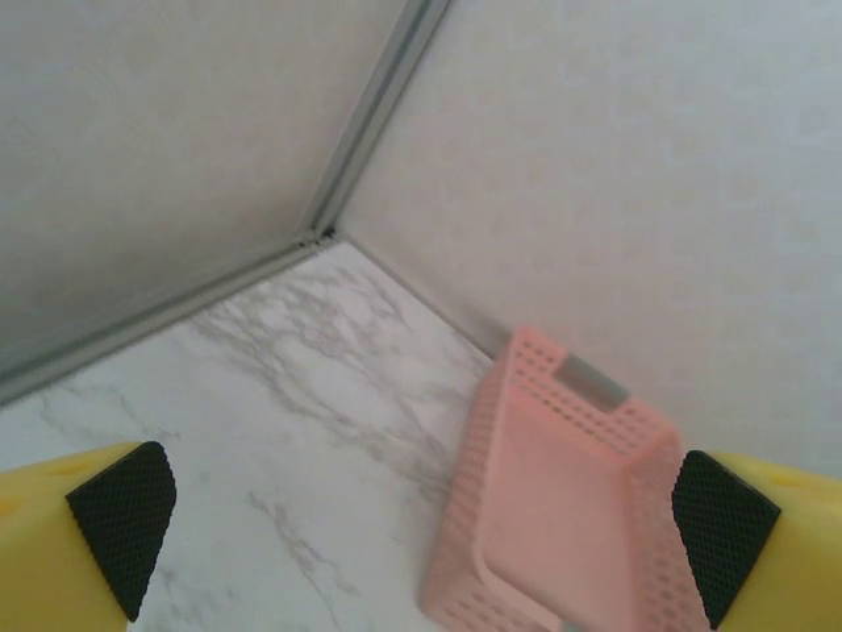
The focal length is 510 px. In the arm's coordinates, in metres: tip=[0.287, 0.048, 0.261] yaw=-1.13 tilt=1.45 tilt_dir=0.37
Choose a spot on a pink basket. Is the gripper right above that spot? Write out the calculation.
Pink basket: pixel (566, 500)
Spot straight below the gripper: below the image
Error right in the image ≈ 0.298 m
Error up in the image ≈ 0.229 m
Image right, in the arm's axes = (cos(yaw), sin(yaw)) = (cos(-1.13), sin(-1.13)) = (0.427, -0.904)
Image up, in the arm's axes = (-sin(yaw), cos(yaw)) = (0.904, 0.427)
Move = error right · image right + error up · image up = 0.298 · (0.427, -0.904) + 0.229 · (0.904, 0.427) = (0.334, -0.172) m
New position = tip + move = (0.287, 0.048) + (0.334, -0.172) = (0.621, -0.124) m
Length of the move = √(0.334² + (-0.172)²) = 0.376 m
Lined up (within 0.02 m)? 0.376 ≥ 0.02, so no
